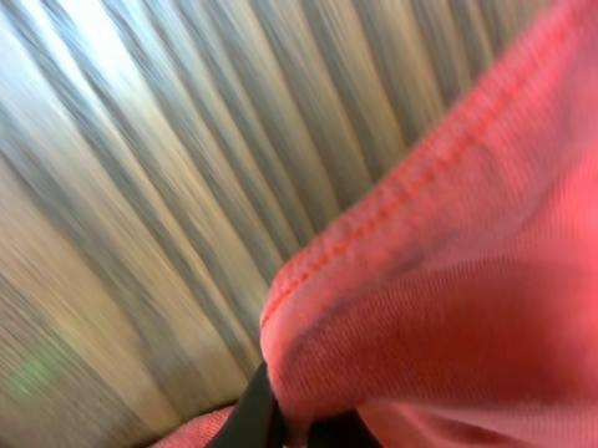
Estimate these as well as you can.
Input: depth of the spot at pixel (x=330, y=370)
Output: about 7.9 cm
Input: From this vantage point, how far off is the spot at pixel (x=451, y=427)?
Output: about 11.4 cm
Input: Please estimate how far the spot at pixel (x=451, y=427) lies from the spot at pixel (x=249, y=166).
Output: about 9.3 cm
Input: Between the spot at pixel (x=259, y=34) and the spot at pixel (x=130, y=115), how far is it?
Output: about 3.1 cm
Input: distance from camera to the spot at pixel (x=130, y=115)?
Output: about 7.9 cm
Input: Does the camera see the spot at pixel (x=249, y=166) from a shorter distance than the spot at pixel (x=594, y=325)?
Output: yes
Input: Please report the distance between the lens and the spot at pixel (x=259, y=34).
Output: about 6.9 cm
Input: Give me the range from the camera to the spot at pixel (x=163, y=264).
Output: about 9.6 cm
